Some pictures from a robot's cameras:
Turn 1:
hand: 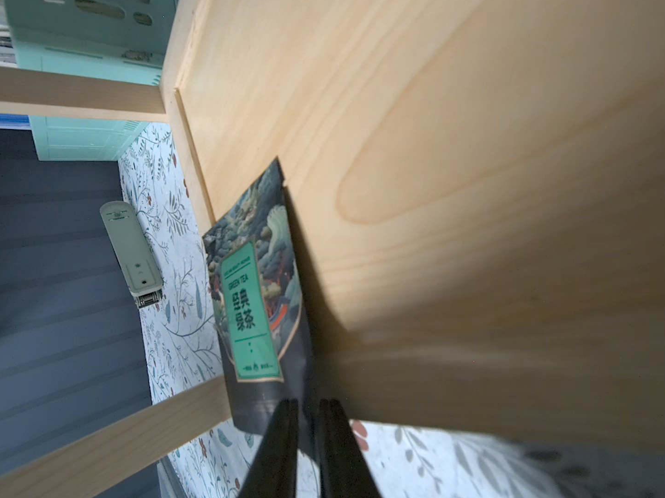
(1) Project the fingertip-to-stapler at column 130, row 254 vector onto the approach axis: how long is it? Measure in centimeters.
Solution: 25.1cm
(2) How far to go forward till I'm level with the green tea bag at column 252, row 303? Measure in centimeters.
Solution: 3.1cm
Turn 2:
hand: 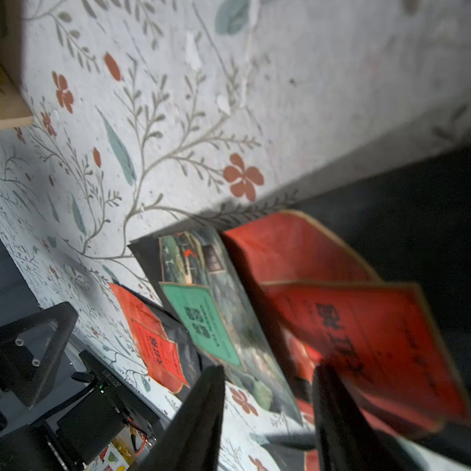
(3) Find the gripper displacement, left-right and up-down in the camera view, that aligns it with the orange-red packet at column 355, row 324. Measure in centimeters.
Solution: 2.4cm to the right and 2.9cm up
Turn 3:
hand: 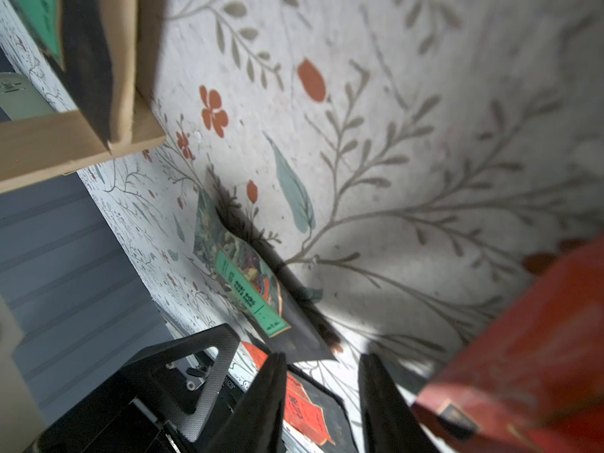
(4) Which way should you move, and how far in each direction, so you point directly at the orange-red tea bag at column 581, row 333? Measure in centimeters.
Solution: 4.5cm to the right and 5.2cm up
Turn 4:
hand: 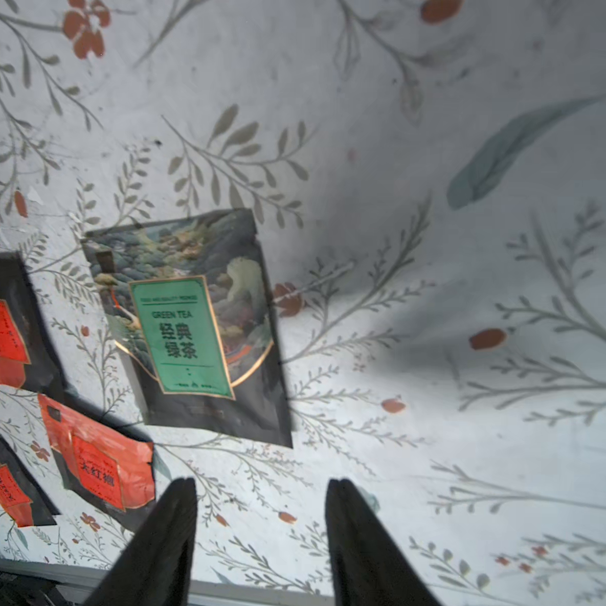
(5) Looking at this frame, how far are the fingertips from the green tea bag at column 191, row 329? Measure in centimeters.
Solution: 7.0cm
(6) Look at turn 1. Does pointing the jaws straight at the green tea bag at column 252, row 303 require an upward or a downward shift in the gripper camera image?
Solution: Up
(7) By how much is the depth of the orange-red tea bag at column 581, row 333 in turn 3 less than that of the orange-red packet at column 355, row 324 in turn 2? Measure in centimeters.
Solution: 3.4cm
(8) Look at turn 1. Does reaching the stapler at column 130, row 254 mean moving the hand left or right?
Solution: Left
